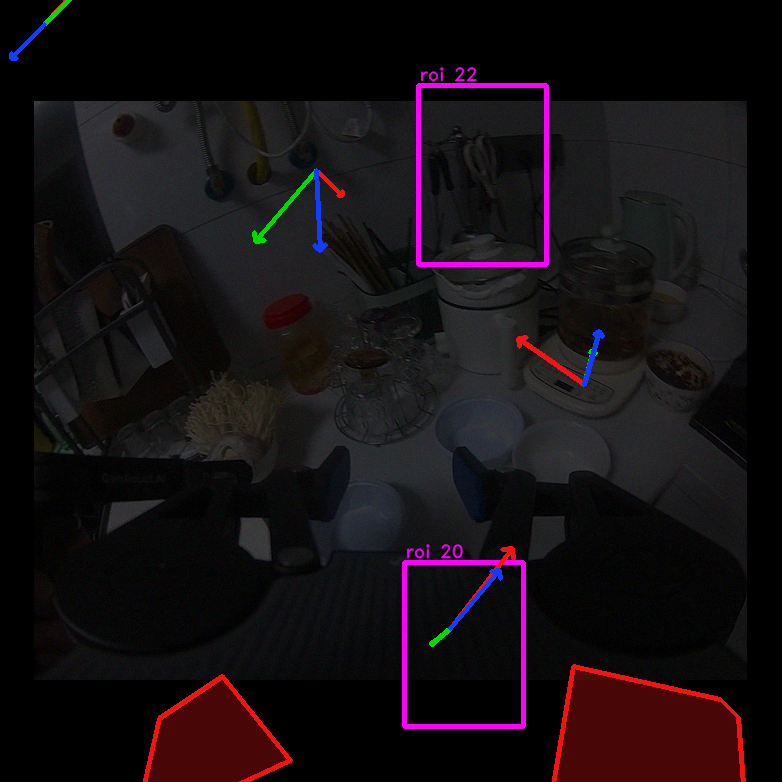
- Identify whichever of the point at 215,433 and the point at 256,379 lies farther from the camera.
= point at 256,379
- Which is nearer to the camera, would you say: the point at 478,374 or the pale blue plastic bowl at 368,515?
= pale blue plastic bowl at 368,515
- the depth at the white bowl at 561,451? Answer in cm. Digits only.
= 41.9
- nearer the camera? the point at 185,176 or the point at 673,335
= point at 185,176
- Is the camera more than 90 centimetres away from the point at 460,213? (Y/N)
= N.
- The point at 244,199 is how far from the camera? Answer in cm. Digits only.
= 52.3
